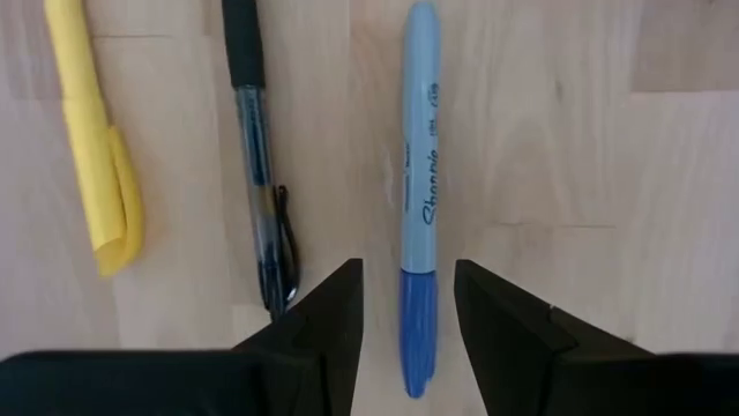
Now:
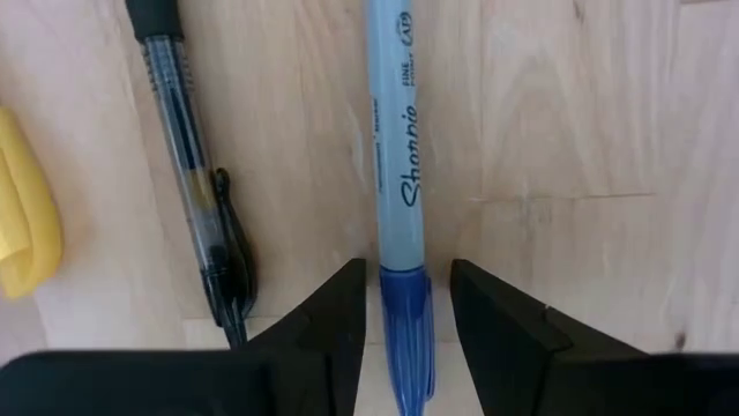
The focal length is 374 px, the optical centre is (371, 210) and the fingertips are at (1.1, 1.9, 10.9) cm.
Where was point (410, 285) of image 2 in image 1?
[423, 285]
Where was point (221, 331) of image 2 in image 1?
[267, 313]
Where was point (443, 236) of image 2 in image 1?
[451, 249]
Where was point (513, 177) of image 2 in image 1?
[507, 208]
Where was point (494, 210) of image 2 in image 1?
[492, 232]
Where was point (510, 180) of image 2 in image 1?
[505, 210]
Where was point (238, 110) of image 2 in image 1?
[299, 145]
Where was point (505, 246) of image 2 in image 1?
[498, 260]
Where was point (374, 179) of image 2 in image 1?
[402, 202]
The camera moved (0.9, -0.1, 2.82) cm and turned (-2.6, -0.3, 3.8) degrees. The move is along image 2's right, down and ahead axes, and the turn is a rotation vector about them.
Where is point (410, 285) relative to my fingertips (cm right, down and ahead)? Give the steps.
In image 1: (423, 285)
Lens distortion: small
Corrected for the turn = (423, 285) rotated by (2.6, 0.3, -3.8) degrees = (429, 264)
Shift in y = 264 - 285 = -21 px
Pixels from centre = 264 - 210 = 54 px
Depth = (focal length * move down - pixels from centre * move ahead) / shift = (374 * (-0.1) - 54 * 2.82) / (-21) = (-37.4 - 152.28) / (-21) = -189.68 / (-21) = 9.0 cm
Right of the camera = (x - centre x) * depth / focal length = (410 - 371) * 9.0 / 374 = 0.9 cm
Down from the camera = (y - centre y) * depth / focal length = (285 - 210) * 9.0 / 374 = 1.8 cm
From the fingertips = (right, down, depth) - fingertips = (0.9, 1.8, 9.0) - (1.1, 1.9, 10.9) = (-0.2, -0.1, -1.9) cm
Is that point where the fingertips would close? yes
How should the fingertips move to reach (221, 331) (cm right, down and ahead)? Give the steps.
In image 1: (267, 313)
Lens distortion: small
Corrected for the turn = (267, 313) rotated by (2.6, 0.3, -3.8) degrees = (277, 301)
Shift in x = 277 - 221 = 56 px
Pixels from centre = 277 - 371 = -94 px
Depth = (focal length * move right - pixels from centre * move ahead) / shift = (374 * 0.9 - (-94) * 2.82) / 56 = (336.6 - (-265.08)) / 56 = 601.68 / 56 = 10.7 cm
Right of the camera = (x - centre x) * depth / focal length = (221 - 371) * 10.7 / 374 = -4.3 cm
Down from the camera = (y - centre y) * depth / focal length = (331 - 210) * 10.7 / 374 = 3.5 cm
From the fingertips = (right, down, depth) - fingertips = (-4.3, 3.5, 10.7) - (1.1, 1.9, 10.9) = (-5.4, 1.6, -0.2) cm
Is that point where the fingertips would close? no
